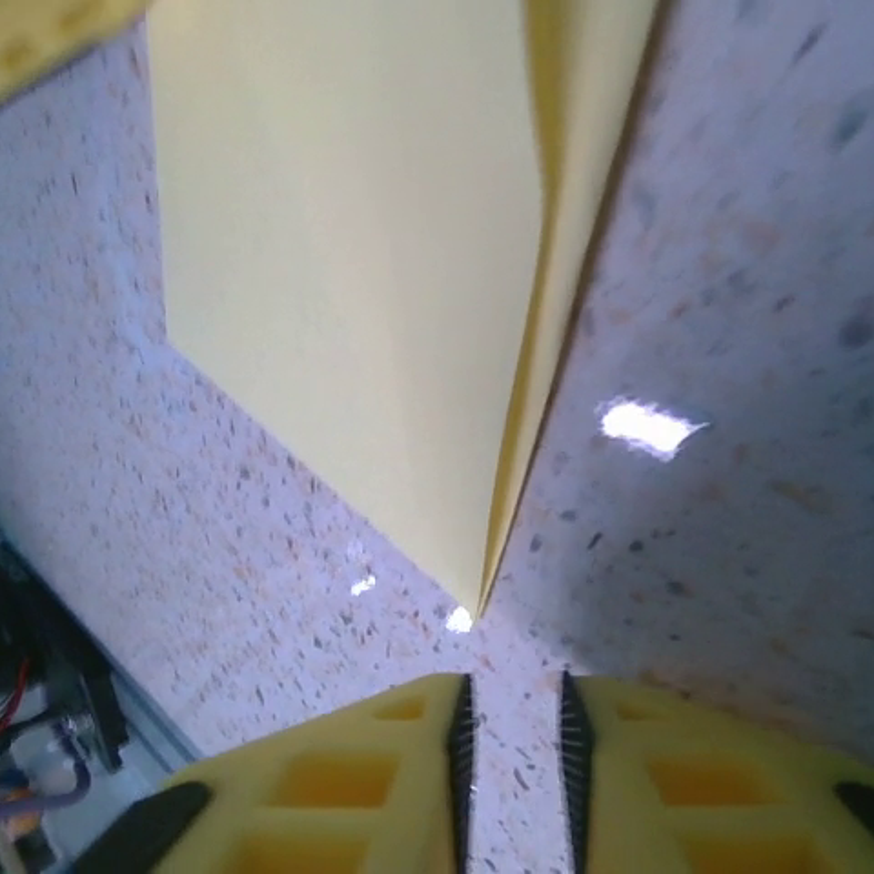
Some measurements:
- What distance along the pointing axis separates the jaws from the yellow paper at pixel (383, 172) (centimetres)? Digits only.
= 3.1
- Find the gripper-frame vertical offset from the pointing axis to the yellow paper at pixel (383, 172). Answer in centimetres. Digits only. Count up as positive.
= 6.3
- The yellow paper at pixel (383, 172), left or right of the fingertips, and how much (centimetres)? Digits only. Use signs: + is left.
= 1.8
